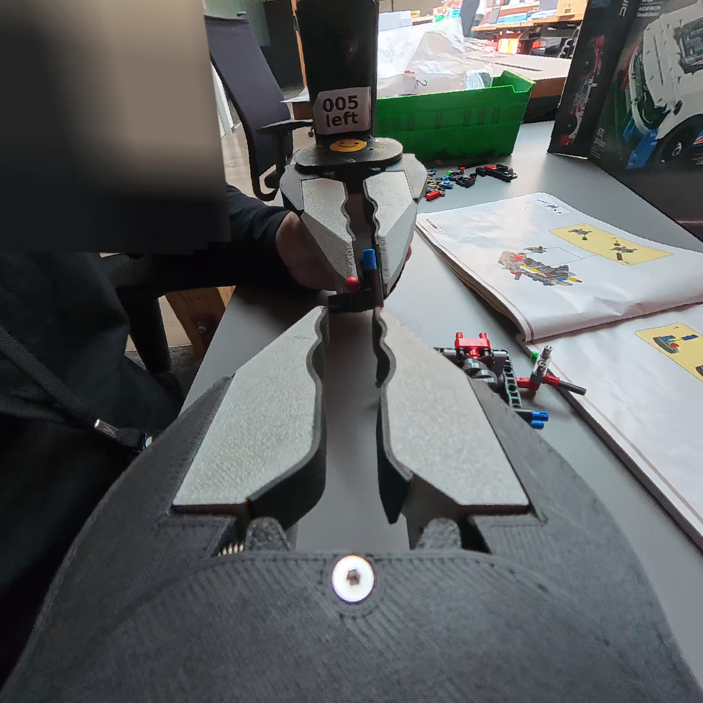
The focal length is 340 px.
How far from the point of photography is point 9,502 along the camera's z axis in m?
0.18

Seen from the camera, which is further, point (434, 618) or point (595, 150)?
point (595, 150)

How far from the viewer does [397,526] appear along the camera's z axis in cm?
17.9

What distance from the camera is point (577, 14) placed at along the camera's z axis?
246.1 cm

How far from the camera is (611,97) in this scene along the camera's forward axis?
0.48 metres

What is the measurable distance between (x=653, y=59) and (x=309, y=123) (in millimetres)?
1098

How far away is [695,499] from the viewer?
0.559 ft

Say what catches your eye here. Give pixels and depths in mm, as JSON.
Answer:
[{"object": "partly built assembly", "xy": [490, 366], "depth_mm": 220}, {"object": "red ball", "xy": [352, 282], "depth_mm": 147}, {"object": "green bin", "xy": [451, 121], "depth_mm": 565}, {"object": "set box", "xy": [671, 68], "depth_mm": 378}, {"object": "open instruction booklet", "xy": [561, 267], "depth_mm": 321}, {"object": "blue pin", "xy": [368, 260], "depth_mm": 141}]

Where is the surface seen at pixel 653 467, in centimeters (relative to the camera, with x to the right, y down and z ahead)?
(16.1, 6.1, 18.3)

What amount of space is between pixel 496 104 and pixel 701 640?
0.66m

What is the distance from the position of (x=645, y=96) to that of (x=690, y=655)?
0.57m

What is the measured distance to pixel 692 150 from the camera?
0.35 metres

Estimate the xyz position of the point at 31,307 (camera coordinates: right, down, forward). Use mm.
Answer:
(-206, -29, 219)

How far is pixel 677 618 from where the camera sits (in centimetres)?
14.3

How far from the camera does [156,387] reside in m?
0.33

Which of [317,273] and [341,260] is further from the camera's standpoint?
[317,273]

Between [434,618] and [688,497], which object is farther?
[688,497]

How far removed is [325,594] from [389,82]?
77.3cm
